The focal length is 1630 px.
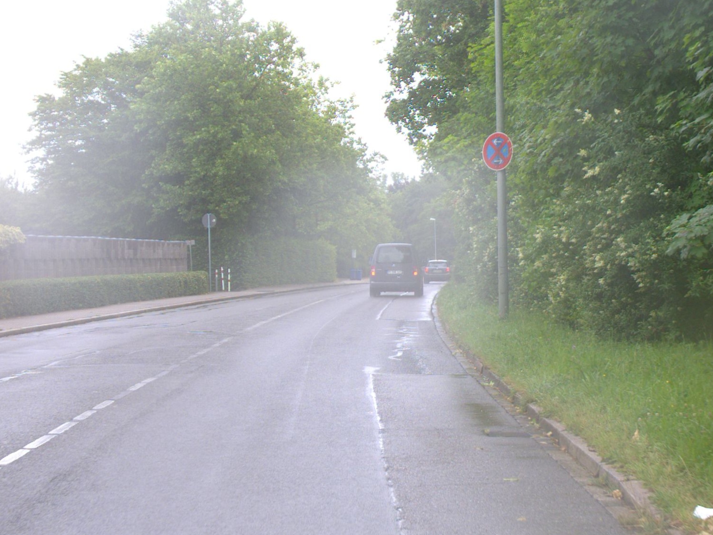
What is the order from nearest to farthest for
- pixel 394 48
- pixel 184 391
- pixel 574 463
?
1. pixel 574 463
2. pixel 184 391
3. pixel 394 48

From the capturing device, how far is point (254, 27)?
247 ft

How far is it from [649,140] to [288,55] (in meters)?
56.2

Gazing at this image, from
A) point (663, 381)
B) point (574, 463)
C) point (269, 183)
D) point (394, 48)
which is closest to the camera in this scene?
point (574, 463)

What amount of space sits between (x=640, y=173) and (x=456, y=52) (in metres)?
39.8

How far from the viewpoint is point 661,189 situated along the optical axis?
18149 mm

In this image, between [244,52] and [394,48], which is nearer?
[394,48]

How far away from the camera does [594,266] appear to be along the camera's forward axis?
1914 cm

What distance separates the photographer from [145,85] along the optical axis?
76717 millimetres

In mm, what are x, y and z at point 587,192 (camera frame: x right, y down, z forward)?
(3131, -1006, 22069)

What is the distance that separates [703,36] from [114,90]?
63.3 meters

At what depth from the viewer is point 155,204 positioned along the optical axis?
75359 millimetres

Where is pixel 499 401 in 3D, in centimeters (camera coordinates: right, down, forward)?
(140, 130, 1600)

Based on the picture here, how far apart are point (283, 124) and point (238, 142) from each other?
219cm

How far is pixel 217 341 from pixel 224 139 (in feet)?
158

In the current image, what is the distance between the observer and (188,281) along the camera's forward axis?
191 feet

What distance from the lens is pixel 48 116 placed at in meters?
78.6

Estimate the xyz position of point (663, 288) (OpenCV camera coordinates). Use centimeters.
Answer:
(344, 24, 1833)

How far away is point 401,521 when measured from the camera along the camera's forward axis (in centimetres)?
921

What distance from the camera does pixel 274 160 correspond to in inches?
2844

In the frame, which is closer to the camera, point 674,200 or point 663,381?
point 663,381

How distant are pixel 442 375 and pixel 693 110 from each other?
4.52m
